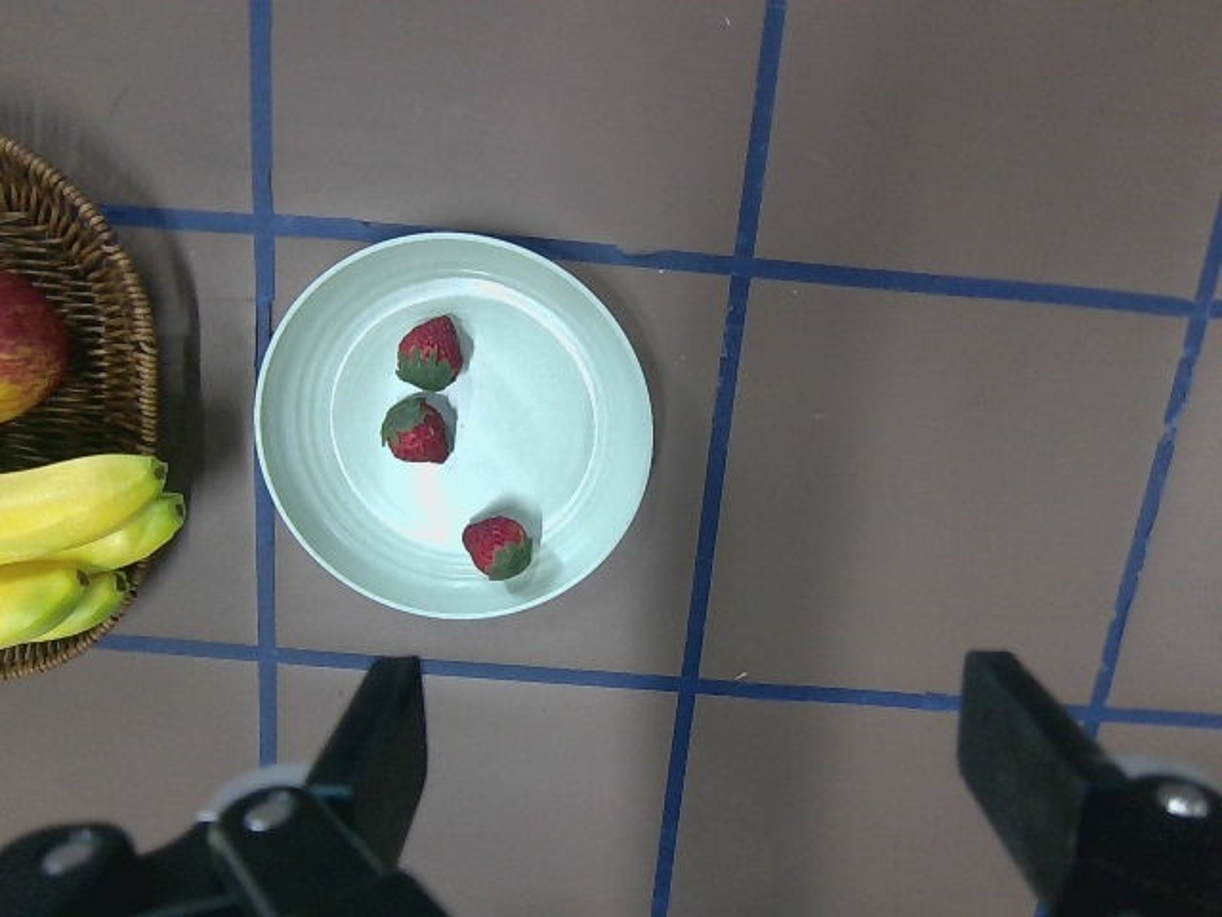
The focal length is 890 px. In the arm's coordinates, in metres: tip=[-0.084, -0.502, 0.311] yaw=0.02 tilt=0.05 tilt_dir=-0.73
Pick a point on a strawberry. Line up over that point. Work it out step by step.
Strawberry: pixel (499, 543)
Where the gripper would land: (641, 395)
Error right in the image ≈ -0.072 m
Error up in the image ≈ -0.074 m
Image right, in the arm's axes = (cos(yaw), sin(yaw)) = (cos(0.02), sin(0.02)) = (1.000, 0.020)
Image up, in the arm's axes = (-sin(yaw), cos(yaw)) = (-0.020, 1.000)
Move = error right * image right + error up * image up = -0.072 * (1.000, 0.020) + (-0.074) * (-0.020, 1.000) = (-0.071, -0.075) m
Goal = tip + move = (-0.084, -0.502) + (-0.071, -0.075) = (-0.155, -0.577) m
Distance to move = sqrt((-0.071)^2 + (-0.075)^2) = 0.103 m
Lined up to begin with (within 0.02 m)? 0.103 >= 0.02, so no
